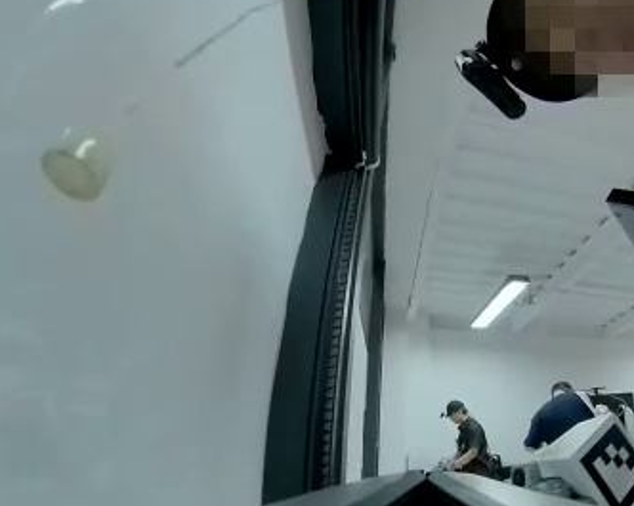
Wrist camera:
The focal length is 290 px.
Q1. Now determine: pixel 275,487 or pixel 314,235, which is farther from the camera?
A1. pixel 314,235

Q2. is pixel 365,157 further away than 50cm from cam
A2. Yes

Q3. 84cm — is pixel 287,365 closer than that to the camera?
A3. Yes

Q4. I'd like the distance from the camera to pixel 308,455. Give it in cm. Just the number.
A4. 34.2

Q5. depth from camera for pixel 293,430
Give it in cm. Just the number.
A5. 36.7

Q6. distance camera pixel 316,407
Give it in cm. Just the number.
A6. 38.2

